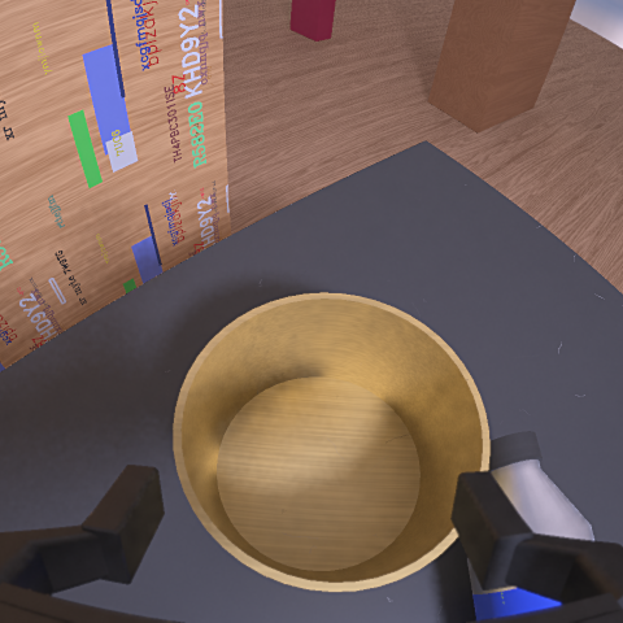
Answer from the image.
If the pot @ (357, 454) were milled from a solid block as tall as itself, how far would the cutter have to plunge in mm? 59
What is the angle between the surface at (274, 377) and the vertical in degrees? 12
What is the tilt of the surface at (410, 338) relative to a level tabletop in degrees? 89
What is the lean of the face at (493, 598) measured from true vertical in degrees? 19
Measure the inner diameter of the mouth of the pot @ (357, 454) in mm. 109
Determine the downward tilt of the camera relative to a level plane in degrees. 55
